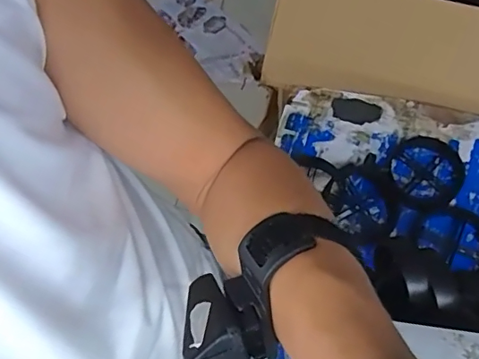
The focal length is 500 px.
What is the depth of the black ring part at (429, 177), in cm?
68.1
